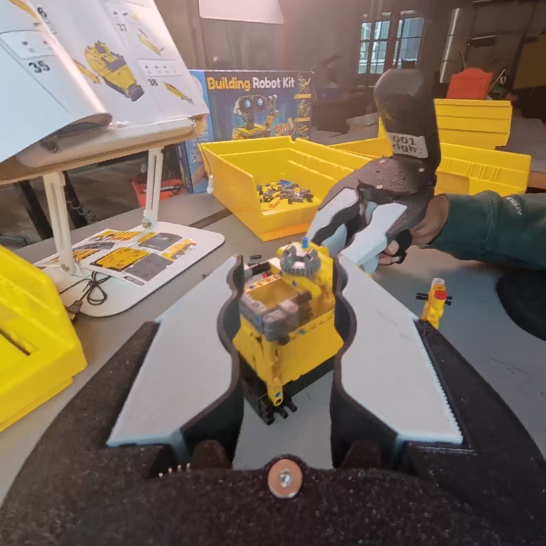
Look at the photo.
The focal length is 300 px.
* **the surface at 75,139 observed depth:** 275 mm
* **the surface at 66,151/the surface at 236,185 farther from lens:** the surface at 236,185
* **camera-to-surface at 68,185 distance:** 1781 mm
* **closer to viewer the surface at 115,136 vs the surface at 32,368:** the surface at 32,368
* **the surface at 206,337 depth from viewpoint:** 88 mm
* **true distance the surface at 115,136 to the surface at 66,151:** 52 mm
